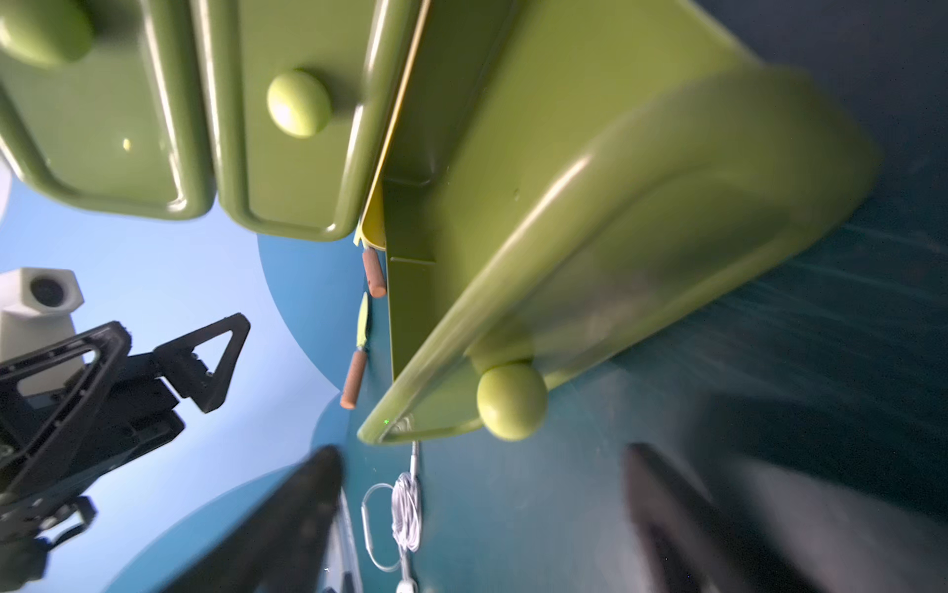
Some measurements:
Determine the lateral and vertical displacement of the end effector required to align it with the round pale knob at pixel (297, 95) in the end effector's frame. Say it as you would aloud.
seven centimetres to the left, nine centimetres up
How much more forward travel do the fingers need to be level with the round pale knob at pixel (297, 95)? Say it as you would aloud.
nine centimetres
